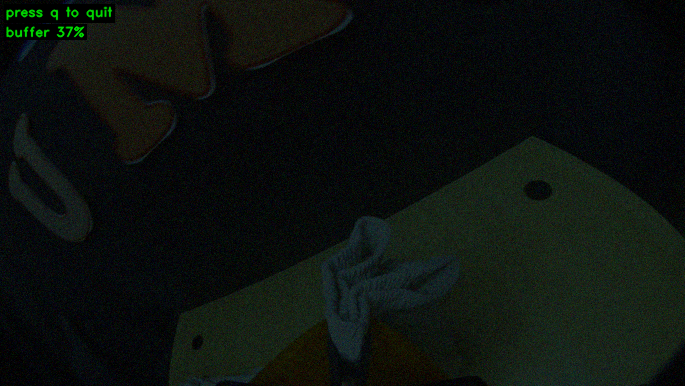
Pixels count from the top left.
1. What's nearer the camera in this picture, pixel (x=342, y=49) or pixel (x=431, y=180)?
pixel (x=342, y=49)
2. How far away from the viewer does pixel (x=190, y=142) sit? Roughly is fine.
approx. 0.37 m
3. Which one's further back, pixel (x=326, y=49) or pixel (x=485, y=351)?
pixel (x=326, y=49)
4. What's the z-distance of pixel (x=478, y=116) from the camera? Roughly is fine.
approx. 0.47 m
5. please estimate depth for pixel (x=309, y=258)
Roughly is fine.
approx. 0.58 m
